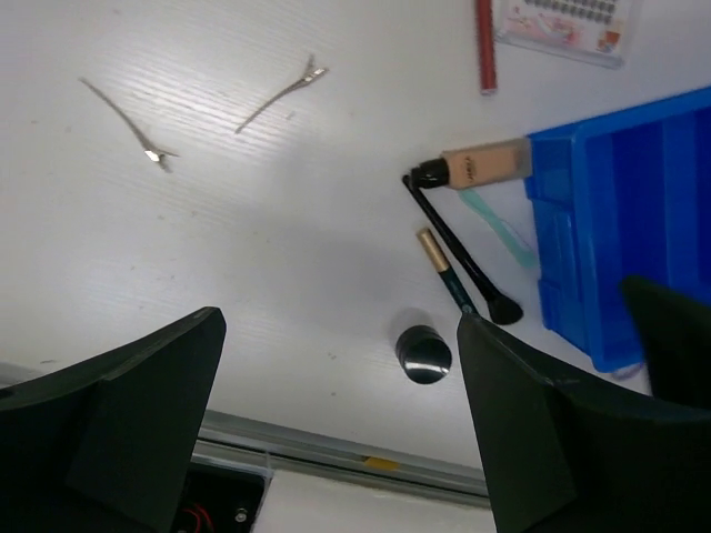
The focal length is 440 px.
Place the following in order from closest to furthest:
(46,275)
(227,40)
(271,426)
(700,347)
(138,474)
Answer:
1. (138,474)
2. (700,347)
3. (227,40)
4. (46,275)
5. (271,426)

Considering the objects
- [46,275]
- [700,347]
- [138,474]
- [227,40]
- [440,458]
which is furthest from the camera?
[440,458]

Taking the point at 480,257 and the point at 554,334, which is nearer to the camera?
the point at 480,257

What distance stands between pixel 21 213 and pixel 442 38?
0.359 metres

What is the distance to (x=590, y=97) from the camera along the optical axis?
375mm

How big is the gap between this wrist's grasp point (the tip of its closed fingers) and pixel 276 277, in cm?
23.6

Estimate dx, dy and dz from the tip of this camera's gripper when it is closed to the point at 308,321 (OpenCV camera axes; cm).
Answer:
(-3.6, 2.9, 24.2)

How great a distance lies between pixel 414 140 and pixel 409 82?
4.6 centimetres

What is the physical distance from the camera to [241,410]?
405 mm

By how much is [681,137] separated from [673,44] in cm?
7.9

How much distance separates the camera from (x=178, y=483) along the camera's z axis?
0.381 feet

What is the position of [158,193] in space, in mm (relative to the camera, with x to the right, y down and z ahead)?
(-157, -61, 346)

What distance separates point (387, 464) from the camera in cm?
44.5

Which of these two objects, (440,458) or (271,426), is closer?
(271,426)

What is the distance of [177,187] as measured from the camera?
0.347m

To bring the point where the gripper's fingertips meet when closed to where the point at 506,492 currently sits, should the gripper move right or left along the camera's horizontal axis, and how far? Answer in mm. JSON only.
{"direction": "right", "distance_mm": 42}

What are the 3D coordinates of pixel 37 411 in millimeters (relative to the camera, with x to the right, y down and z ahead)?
(-48, 21, 65)

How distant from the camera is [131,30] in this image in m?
0.315

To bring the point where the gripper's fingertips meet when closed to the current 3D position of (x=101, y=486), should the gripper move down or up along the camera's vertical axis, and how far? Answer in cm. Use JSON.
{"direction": "down", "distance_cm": 2.4}

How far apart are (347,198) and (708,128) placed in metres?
0.328

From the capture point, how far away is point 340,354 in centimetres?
40.4

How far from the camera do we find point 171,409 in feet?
0.363

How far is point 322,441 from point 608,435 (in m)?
0.399

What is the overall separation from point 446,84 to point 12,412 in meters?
0.363

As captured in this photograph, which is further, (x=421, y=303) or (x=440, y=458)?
(x=440, y=458)

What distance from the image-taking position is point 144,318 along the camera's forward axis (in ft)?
1.214

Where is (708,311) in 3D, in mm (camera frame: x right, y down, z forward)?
(134, 16, 164)
